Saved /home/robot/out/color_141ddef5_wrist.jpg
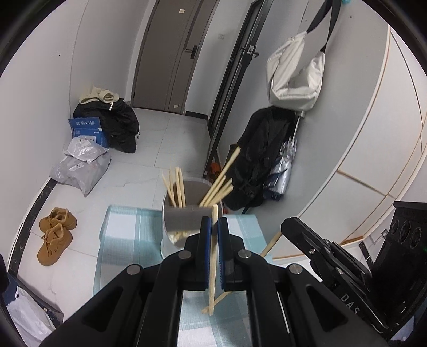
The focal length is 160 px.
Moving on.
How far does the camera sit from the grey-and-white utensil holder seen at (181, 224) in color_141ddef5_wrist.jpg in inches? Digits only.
11.5
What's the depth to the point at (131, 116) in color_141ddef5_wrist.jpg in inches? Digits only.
43.7
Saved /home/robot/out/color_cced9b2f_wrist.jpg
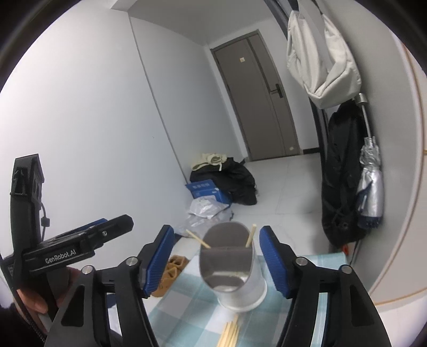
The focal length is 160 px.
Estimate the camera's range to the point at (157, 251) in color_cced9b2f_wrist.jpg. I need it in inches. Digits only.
3.5
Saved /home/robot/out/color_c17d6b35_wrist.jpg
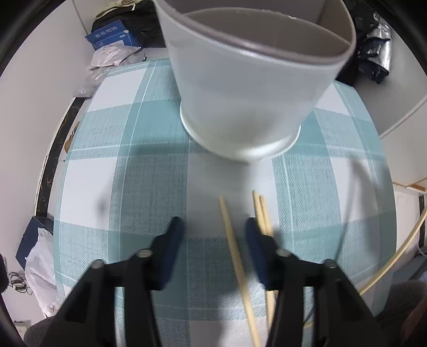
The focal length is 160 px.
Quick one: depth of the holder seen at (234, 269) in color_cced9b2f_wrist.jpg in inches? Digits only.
11.0
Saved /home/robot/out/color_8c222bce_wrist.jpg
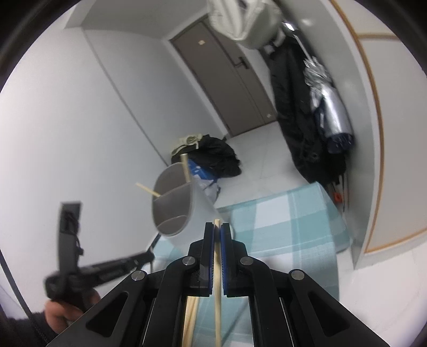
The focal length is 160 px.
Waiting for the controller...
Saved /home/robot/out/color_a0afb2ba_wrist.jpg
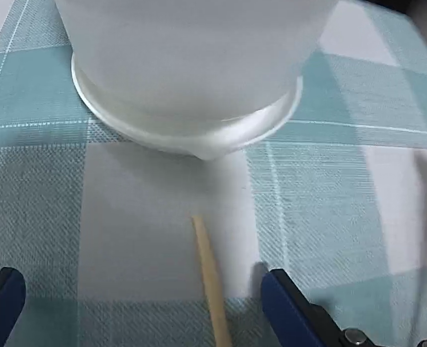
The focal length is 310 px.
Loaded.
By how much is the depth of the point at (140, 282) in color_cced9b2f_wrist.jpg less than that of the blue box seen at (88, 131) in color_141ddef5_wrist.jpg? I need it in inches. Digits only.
33.6
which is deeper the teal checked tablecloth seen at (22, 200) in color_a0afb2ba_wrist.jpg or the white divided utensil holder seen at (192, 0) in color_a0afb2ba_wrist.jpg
teal checked tablecloth
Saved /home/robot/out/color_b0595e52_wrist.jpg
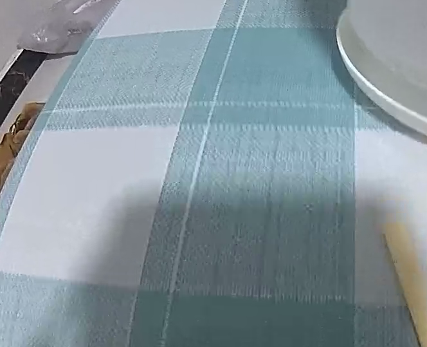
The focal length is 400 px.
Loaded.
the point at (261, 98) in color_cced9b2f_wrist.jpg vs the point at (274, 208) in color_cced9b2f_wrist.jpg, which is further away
point at (261, 98) in color_cced9b2f_wrist.jpg
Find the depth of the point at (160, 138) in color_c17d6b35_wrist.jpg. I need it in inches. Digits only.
5.8
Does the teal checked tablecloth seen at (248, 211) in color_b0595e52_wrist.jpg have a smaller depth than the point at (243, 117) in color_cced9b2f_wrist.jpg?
Yes.
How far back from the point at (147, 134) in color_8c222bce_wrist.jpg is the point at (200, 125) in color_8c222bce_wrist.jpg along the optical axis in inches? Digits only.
30.6
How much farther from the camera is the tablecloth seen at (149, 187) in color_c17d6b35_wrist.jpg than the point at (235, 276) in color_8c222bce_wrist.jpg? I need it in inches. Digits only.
2.4
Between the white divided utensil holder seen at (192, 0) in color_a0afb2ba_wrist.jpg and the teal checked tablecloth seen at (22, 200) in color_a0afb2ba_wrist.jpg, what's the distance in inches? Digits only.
4.2
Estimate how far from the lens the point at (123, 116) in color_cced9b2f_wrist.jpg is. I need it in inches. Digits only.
39.1
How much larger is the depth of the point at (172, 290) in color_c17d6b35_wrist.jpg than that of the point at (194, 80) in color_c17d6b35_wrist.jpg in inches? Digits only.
1.5
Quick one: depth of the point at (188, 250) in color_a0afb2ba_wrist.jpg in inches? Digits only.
4.8
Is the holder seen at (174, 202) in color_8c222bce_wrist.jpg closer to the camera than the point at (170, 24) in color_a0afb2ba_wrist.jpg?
No.
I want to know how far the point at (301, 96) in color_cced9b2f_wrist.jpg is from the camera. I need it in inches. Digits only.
71.8
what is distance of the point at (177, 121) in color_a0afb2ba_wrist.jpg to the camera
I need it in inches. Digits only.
5.2
